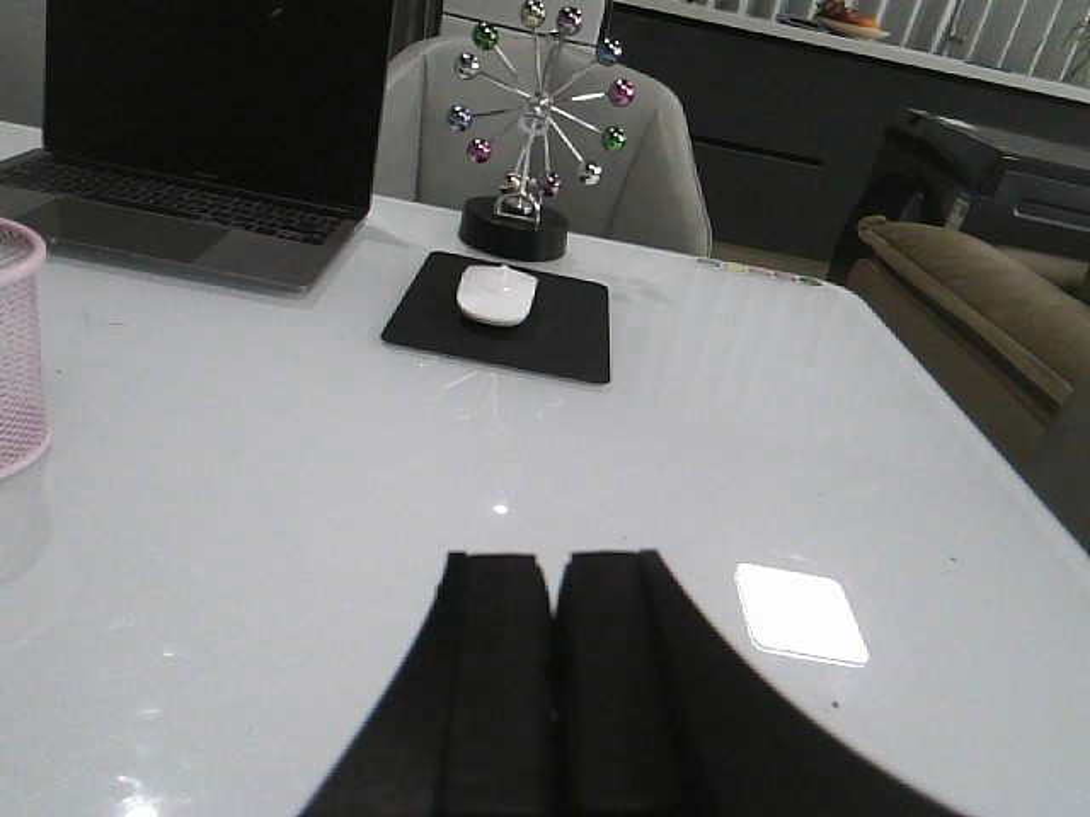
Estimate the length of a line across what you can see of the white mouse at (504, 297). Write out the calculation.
True span ~ 5.5 cm
Edges: (461, 285), (529, 304)
Span in the image = sqrt((529 - 461)**2 + (304 - 285)**2) = 71 px
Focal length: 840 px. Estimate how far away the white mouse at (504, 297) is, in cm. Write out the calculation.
Distance = focal length * true span / span in the image = 840 * 5.5 / 71 = 65.1 cm
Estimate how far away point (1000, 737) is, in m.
0.358
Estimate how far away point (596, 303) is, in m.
0.717
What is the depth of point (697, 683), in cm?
8.4
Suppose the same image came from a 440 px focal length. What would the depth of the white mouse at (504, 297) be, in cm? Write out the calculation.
Distance = focal length * true span / span in the image = 440 * 5.5 / 71 = 34.1 cm
